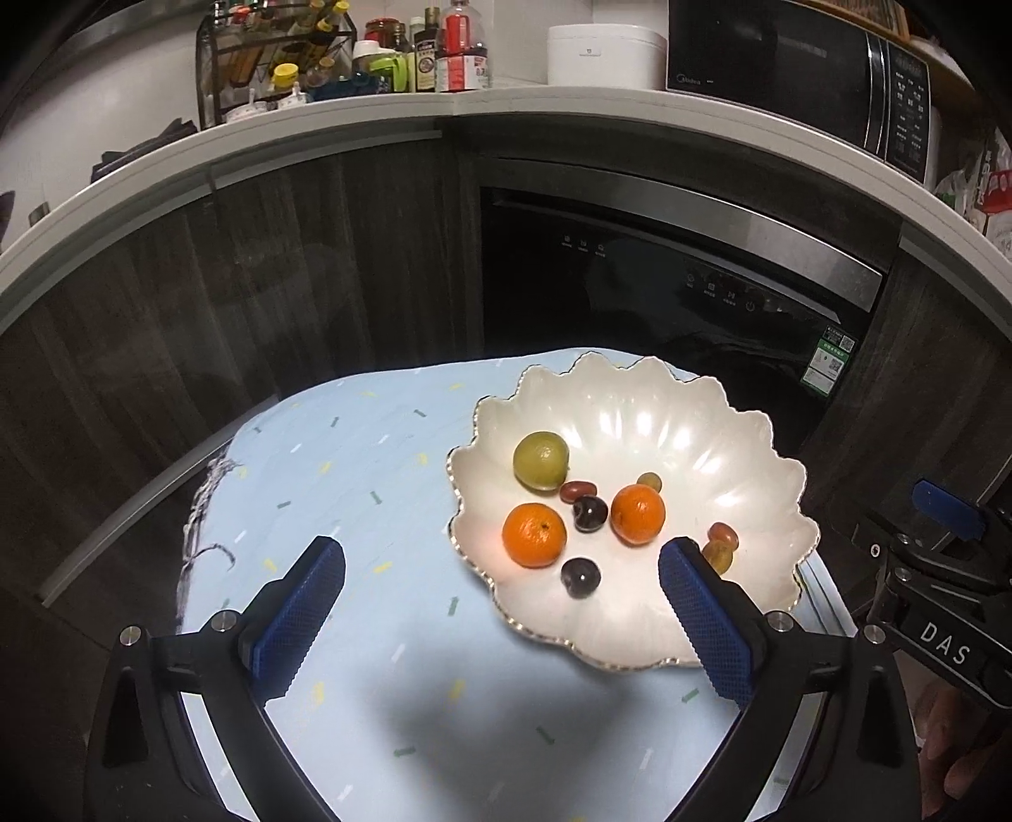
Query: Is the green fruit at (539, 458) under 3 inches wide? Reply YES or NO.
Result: YES
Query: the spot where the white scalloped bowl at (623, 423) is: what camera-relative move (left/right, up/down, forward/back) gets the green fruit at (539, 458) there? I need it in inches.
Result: right 3.5 inches; up 1.1 inches; forward 2.3 inches
